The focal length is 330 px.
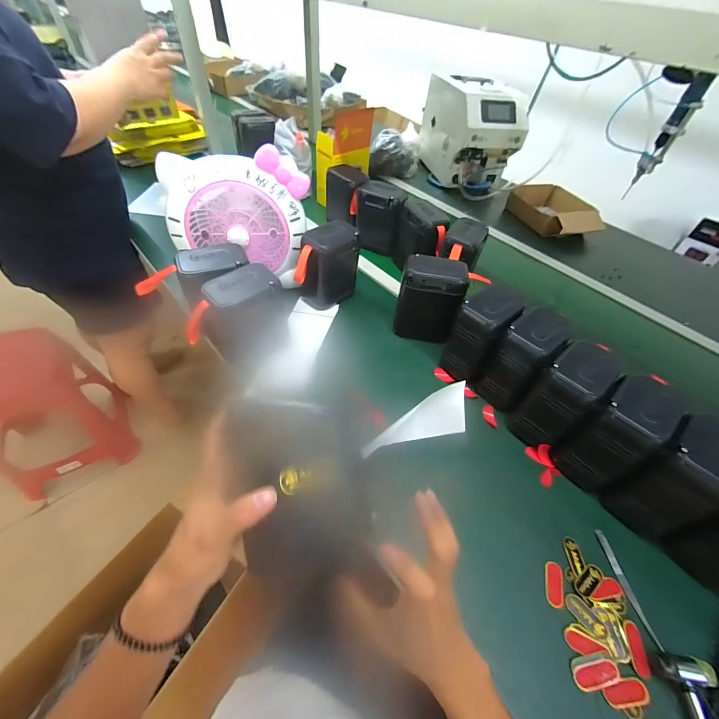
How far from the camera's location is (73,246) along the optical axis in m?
0.77

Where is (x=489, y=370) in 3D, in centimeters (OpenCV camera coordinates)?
(21.5, 1.7, 53.9)

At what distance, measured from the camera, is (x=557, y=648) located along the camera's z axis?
371mm

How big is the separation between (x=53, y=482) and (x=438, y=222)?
4.704 feet

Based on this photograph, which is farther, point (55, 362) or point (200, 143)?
point (200, 143)

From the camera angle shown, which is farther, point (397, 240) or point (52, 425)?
point (52, 425)

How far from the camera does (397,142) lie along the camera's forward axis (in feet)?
3.86

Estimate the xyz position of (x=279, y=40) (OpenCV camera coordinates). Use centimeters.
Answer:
(-40.9, -163.6, 167.6)

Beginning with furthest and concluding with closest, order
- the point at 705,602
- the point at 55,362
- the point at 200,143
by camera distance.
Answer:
1. the point at 200,143
2. the point at 55,362
3. the point at 705,602

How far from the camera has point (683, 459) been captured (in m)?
0.38

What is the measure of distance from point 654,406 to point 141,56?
1.07 meters

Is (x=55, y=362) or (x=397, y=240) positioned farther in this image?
(x=55, y=362)

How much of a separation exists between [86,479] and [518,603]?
1348 millimetres

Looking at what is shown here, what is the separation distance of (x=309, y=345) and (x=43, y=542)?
1.16 m

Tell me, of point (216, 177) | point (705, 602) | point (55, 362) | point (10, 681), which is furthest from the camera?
point (55, 362)

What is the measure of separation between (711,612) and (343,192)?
40.27 inches

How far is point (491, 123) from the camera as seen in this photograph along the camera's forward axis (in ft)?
3.30

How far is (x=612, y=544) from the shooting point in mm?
443

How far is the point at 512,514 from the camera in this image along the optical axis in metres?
0.47

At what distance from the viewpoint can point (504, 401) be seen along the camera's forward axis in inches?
21.00

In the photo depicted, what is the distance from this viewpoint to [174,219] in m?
0.60

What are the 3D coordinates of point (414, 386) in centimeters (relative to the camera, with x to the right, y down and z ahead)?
(10.2, 5.1, 60.7)

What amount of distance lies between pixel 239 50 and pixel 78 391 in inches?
75.99
